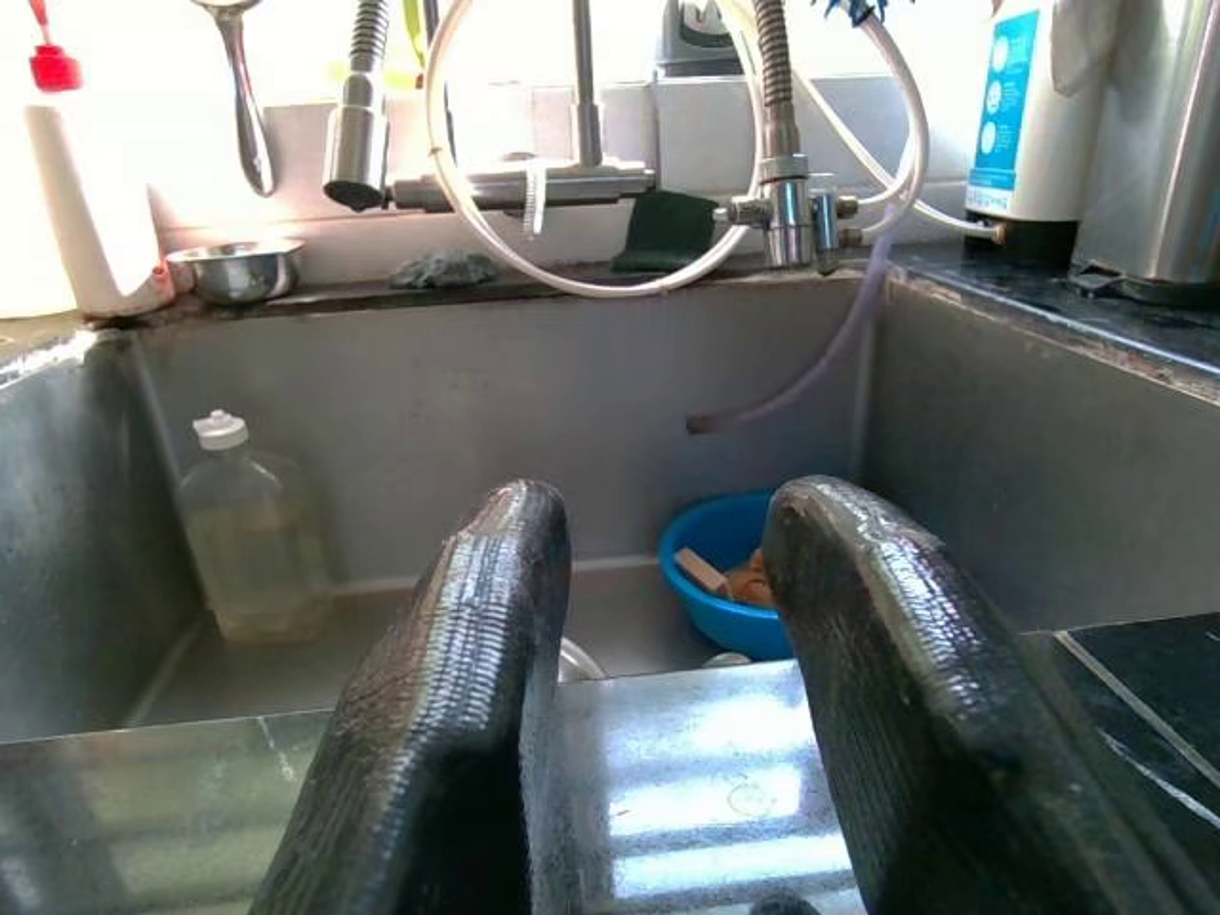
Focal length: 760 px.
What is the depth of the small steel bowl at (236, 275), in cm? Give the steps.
True size ≈ 4.0 cm
Edge pixels: (235, 245), (238, 304)
Size in the image = √((238 - 235)² + (304 - 245)²) = 59 px
Depth = focal length × true size / size in the image = 760 × 4.0 / 59 = 51.5 cm
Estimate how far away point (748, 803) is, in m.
0.12
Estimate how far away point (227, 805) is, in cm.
12.4
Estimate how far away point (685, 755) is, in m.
0.12
